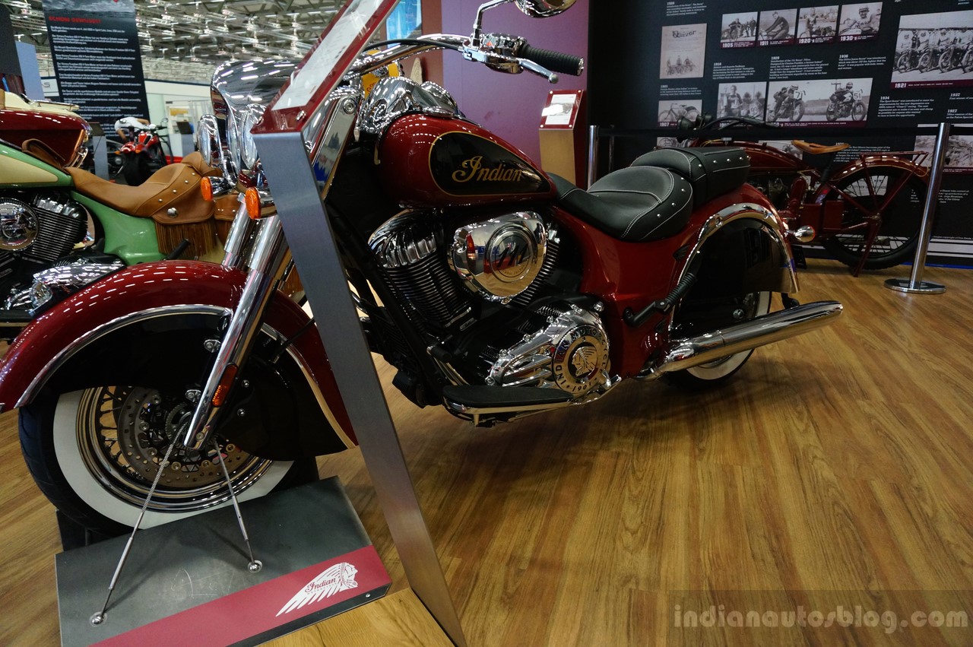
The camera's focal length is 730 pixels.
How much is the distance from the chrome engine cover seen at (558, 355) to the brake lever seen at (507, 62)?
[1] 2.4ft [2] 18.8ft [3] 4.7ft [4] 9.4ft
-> [1] 2.4ft
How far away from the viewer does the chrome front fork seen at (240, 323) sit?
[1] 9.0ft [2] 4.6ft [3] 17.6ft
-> [2] 4.6ft
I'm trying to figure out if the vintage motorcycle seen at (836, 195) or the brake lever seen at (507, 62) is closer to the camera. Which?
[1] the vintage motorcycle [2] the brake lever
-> [2] the brake lever
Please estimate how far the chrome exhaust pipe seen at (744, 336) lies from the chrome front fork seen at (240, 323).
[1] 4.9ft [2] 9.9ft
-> [1] 4.9ft
